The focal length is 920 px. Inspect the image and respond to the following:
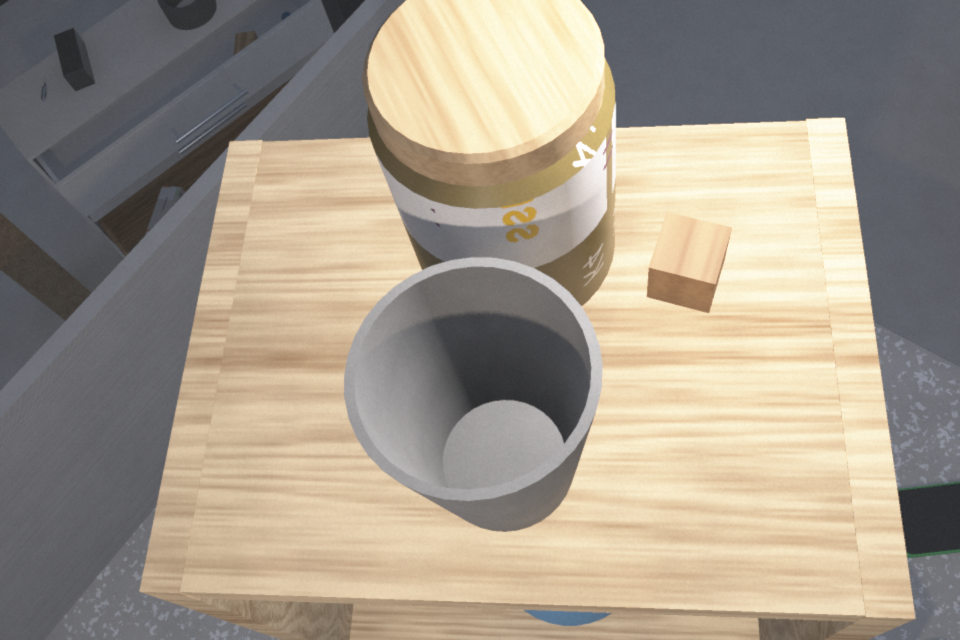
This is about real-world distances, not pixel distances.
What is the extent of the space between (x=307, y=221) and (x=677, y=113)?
199.8 centimetres

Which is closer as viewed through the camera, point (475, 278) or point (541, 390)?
point (475, 278)

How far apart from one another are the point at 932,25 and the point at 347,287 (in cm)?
232.9

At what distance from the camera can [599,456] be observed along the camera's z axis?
12.69 inches

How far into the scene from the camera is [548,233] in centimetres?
28.3

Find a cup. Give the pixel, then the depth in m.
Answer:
(477, 389), 0.322 m

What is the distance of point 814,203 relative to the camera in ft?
1.159

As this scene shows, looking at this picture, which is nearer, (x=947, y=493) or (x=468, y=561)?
(x=468, y=561)

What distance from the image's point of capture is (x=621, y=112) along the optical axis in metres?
2.266

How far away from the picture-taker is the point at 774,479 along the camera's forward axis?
0.311m

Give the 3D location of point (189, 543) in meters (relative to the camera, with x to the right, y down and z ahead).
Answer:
(-0.104, 0.080, 0.329)

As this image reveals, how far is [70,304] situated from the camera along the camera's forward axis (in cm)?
202.2

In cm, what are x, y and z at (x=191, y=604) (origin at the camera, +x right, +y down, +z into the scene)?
(-11.0, 10.8, 34.9)

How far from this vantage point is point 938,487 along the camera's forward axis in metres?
0.963

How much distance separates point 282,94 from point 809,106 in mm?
1646

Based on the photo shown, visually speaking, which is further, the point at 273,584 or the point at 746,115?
the point at 746,115

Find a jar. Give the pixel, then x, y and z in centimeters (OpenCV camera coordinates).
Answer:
(498, 133), at (0.5, -5.1, 25.0)

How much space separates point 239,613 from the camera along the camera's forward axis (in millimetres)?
373

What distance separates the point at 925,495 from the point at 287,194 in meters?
0.827
